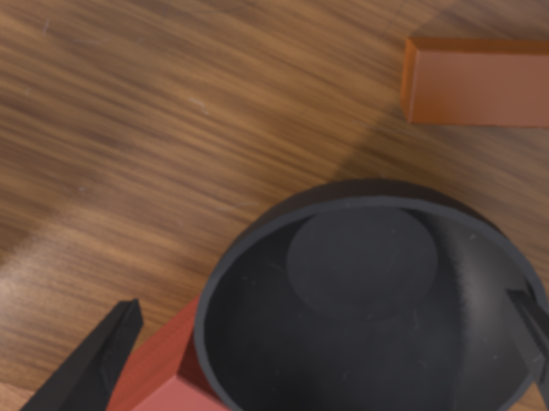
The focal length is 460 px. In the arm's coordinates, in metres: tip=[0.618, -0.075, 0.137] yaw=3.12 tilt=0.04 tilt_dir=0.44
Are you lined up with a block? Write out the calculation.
Block: at (501, 83)
Spot straight below the gripper: (323, 227)
Gap right in the picture ≈ 0.053 m
Gap up in the picture ≈ 0.060 m
Picture right, in the arm's axes = (cos(yaw), sin(yaw)) = (cos(3.12), sin(3.12)) = (-1.000, 0.022)
Picture up, in the arm's axes = (-sin(yaw), cos(yaw)) = (-0.022, -1.000)
Move = gap right × picture right + gap up × picture up = 0.053 × (-1.000, 0.022) + 0.060 × (-0.022, -1.000) = (-0.054, -0.059) m
Target = tip + move = (0.618, -0.075) + (-0.054, -0.059) = (0.564, -0.134) m
Length of the move = √((-0.054)² + (-0.059)²) = 0.080 m
Lined up (within 0.02 m)? 0.080 ≥ 0.02, so no
